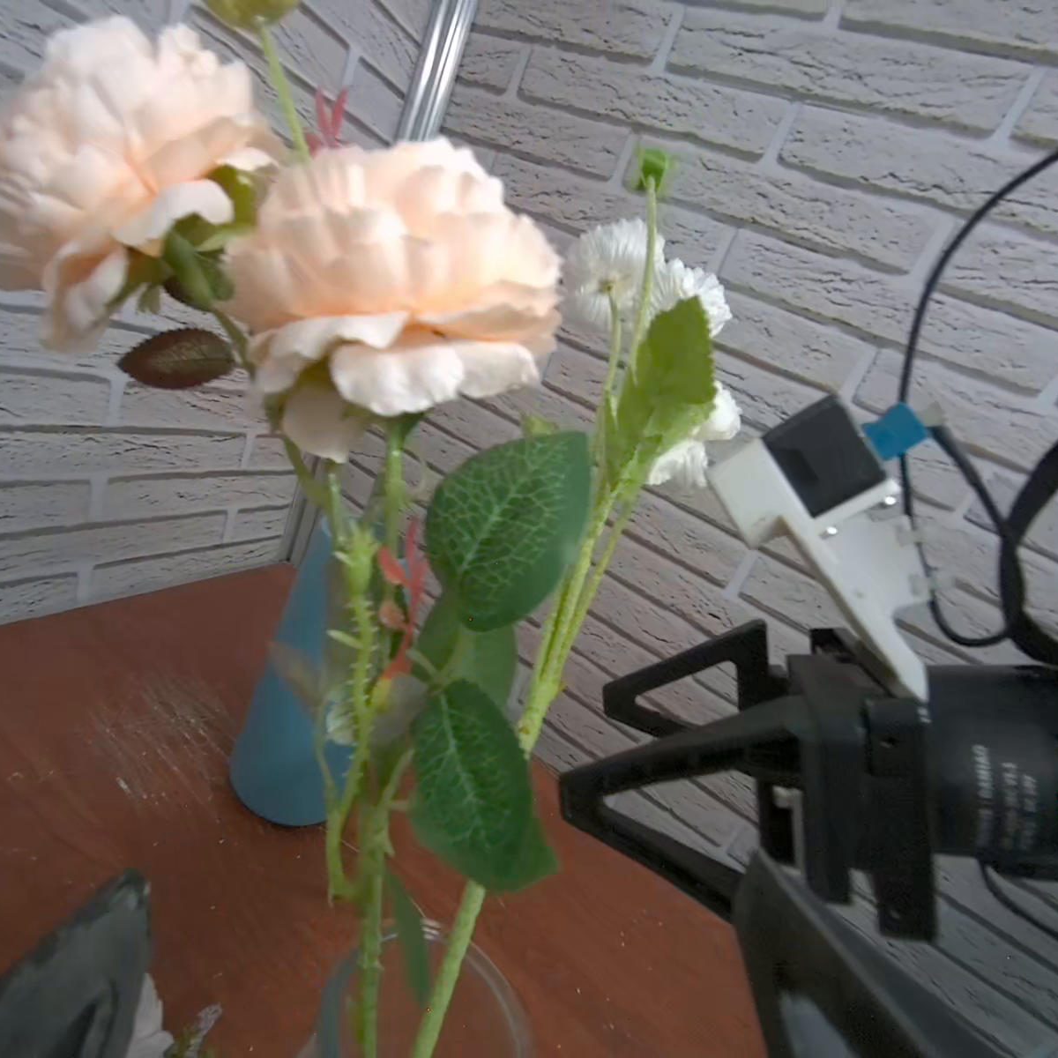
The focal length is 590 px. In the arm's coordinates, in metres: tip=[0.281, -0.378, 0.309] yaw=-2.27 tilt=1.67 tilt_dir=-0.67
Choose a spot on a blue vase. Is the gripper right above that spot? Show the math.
Blue vase: at (277, 769)
Where the gripper would land: below the image
Gap right in the image ≈ -0.042 m
Gap up in the image ≈ 0.285 m
Image right, in the arm's axes = (cos(yaw), sin(yaw)) = (cos(-2.27), sin(-2.27)) = (-0.644, -0.765)
Image up, in the arm's axes = (-sin(yaw), cos(yaw)) = (0.765, -0.644)
Move = gap right * image right + gap up * image up = -0.042 * (-0.644, -0.765) + 0.285 * (0.765, -0.644) = (0.245, -0.151) m
New position = tip + move = (0.281, -0.378) + (0.245, -0.151) = (0.526, -0.529) m
Distance to move = sqrt(0.245^2 + (-0.151)^2) = 0.288 m
Lined up (within 0.02 m)? 0.288 >= 0.02, so no
